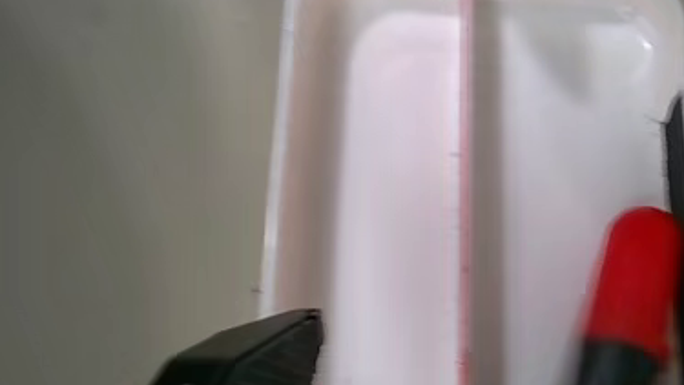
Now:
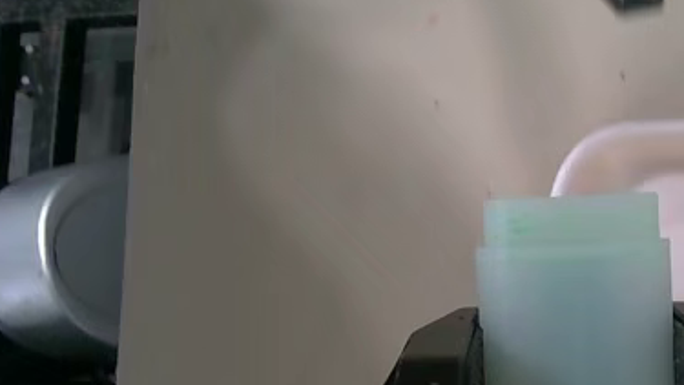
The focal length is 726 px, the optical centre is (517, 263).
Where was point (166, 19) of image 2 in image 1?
out of view
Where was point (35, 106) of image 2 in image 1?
out of view
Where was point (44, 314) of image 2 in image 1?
out of view
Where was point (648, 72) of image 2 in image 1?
out of view
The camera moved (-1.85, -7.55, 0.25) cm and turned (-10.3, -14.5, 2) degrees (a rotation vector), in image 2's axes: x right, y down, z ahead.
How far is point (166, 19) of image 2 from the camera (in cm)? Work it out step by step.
In image 1: out of view, so can't triangulate
Estimated depth ≈ 20.6 cm
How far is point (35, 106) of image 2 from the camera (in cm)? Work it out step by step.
In image 1: out of view, so can't triangulate
Estimated depth ≈ 84.2 cm
